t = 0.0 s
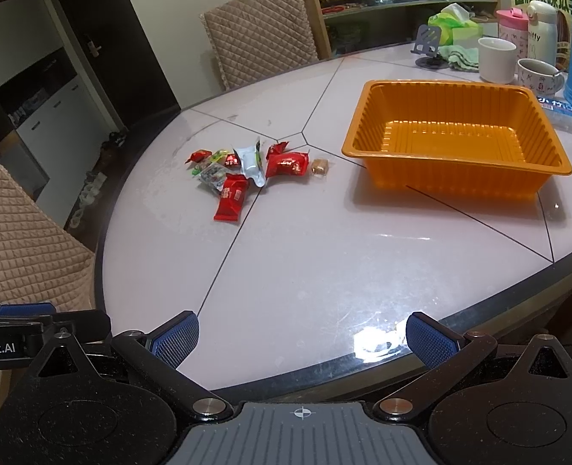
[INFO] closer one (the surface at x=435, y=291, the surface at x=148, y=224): surface at x=435, y=291
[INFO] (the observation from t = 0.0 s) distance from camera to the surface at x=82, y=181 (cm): 232.1
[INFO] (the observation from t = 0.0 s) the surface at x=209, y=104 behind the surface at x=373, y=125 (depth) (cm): 34.0
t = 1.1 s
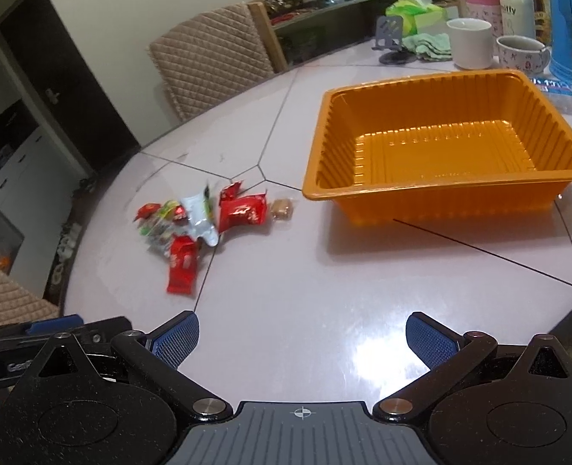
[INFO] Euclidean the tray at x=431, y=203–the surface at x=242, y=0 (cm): 140.3
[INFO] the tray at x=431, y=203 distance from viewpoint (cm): 26.5
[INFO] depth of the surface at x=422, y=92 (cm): 35.4
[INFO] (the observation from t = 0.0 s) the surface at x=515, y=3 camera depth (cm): 46.5
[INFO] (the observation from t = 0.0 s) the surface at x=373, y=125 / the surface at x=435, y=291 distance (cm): 26.1
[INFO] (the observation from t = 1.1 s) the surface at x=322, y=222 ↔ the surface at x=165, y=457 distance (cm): 31.1
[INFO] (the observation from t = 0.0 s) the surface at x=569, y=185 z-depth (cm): 30.3
